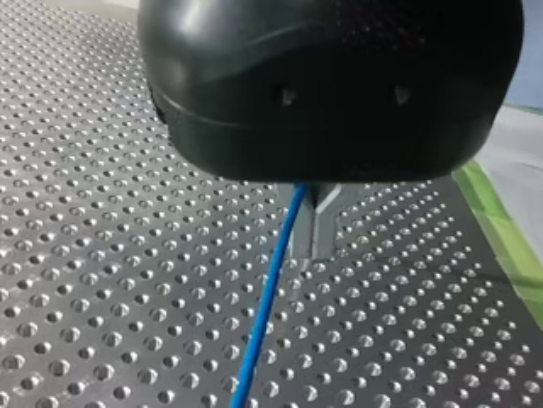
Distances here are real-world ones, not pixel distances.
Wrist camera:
Operator: Any idea how far point [189, 271] is from point [50, 33]? Tell me briefly.
Robot: Close to 386mm.
Operator: Give me the range from the camera to point [4, 192]. Tell me briefly.
Robot: 330mm.
Operator: Find the distance between point [177, 344] and the camera. Tell me briefly.
Robot: About 264mm.
Operator: Tell me the distance from the viewpoint to point [404, 259]. Answer in a sentence.
Robot: That's 377mm.
Operator: please estimate depth for point [11, 77]
Tell me briefly.
Robot: Looks like 461mm.
Operator: Compute the depth of point [189, 271] in camera coordinates. Tell me briefly.
Robot: Estimated at 311mm.
Operator: In terms of distance from the camera, by what margin does point [50, 33] exceed point [138, 294]? Answer in a sentence.
Robot: It's 278mm farther away.
Operator: Please compute the straight-line distance between point [177, 344] and point [138, 294]. Tell me briefly.
Robot: About 40mm apart.
